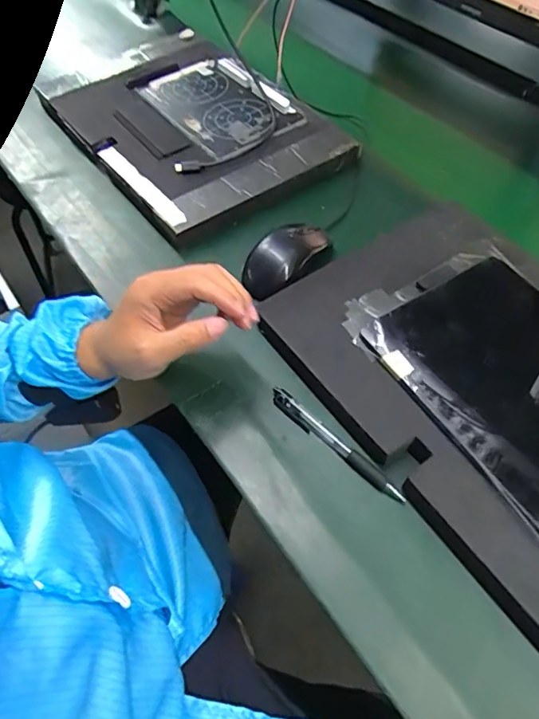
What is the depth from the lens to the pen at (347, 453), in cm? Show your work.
Opposite edges: (272, 392), (405, 503)
Real size across the line of sight: about 14.3 cm
Apparent size = sqrt((405 - 272)^2 + (503 - 392)^2) = 173 px
Focal length: about 500 px
Distance = focal length * real size / apparent size = 500 * 14.3 / 173 = 41.3 cm
